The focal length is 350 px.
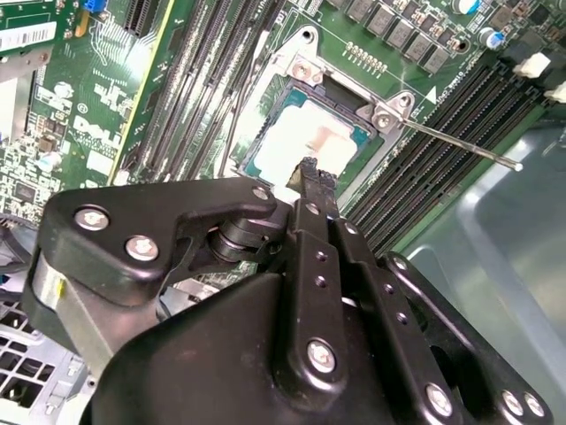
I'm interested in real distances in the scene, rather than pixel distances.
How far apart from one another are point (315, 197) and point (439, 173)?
0.300 ft

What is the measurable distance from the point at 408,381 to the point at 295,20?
14.5 cm

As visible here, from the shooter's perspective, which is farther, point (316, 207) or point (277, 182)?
point (277, 182)

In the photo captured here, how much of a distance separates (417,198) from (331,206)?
84 millimetres

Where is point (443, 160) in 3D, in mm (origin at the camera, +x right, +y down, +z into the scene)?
(85, -26, 183)

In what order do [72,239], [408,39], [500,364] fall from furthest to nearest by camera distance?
[408,39], [500,364], [72,239]

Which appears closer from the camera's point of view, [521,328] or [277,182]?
[521,328]

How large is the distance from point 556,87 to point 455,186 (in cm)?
6.4

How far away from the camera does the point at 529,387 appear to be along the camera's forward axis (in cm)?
8.6

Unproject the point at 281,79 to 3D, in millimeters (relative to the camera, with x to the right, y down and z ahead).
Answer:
(0, -62, 166)

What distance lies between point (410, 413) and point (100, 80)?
186 mm

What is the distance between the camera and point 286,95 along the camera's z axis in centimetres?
16.7

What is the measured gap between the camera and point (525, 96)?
16.3 cm

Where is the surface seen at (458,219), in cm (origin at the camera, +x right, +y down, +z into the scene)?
(9.9, 0.5, 19.5)

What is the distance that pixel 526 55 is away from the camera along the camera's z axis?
14.1 cm

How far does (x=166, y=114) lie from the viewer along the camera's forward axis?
0.176 m

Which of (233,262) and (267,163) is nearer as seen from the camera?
(233,262)

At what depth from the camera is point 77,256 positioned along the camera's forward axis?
0.214 feet

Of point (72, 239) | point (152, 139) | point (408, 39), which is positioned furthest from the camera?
point (152, 139)

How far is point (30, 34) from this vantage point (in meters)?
0.122

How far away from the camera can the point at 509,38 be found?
5.92 inches

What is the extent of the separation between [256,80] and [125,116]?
0.236 feet

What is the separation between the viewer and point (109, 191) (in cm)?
7.9
